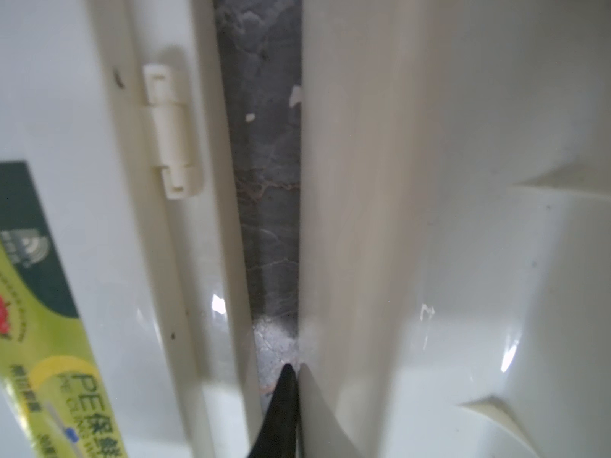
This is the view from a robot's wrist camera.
To center the yellow-green label located at (x=7, y=275) on the gripper's axis, what sideways and vertical motion is required?

7.1 cm to the left, then 5.2 cm up

